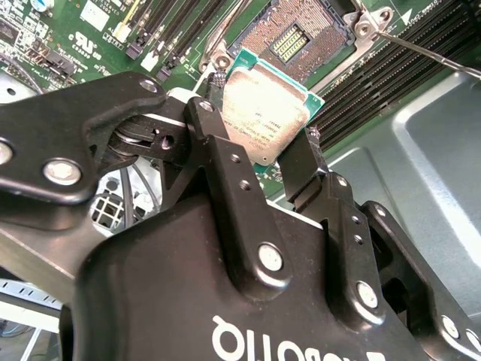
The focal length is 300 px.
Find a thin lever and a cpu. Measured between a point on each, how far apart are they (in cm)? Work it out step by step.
Thin lever: pixel (430, 54), depth ~ 13.6 cm
Cpu: pixel (267, 104), depth ~ 13.9 cm
Gap in the image plane ~ 7.9 cm
Depth gap = 13.9 - 13.6 = 0.3 cm
Distance = sqrt(gap in the image plane**2 + depth gap**2) = sqrt(7.9**2 + 0.3**2) = 7.9 cm
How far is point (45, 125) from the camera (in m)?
0.069
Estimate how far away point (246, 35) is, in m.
0.175
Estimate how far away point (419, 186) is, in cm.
17.1
